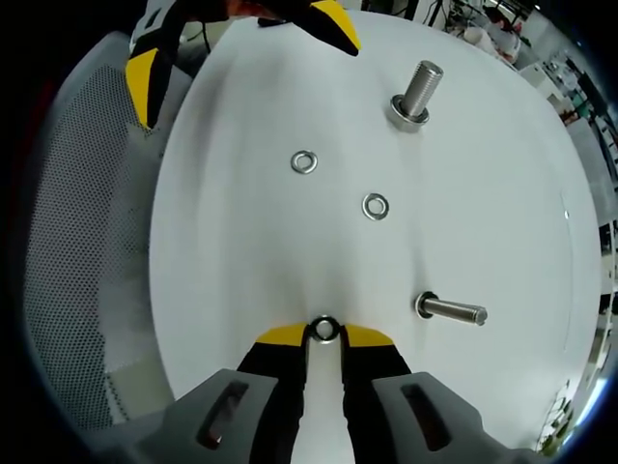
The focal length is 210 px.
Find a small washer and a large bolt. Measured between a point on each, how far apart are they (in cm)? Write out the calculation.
Small washer: at (303, 169), depth ≈ 14.3 cm
Large bolt: at (408, 115), depth ≈ 13.5 cm
Difference across the image ≈ 10.0 cm
Depth difference = 14.3 - 13.5 = 0.8 cm
Distance = sqrt(difference across the image^2 + depth difference^2) = sqrt(10.0^2 + 0.8^2) = 10.0 cm
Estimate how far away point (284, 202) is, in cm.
13.9
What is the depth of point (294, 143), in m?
0.148
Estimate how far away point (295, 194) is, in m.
0.140
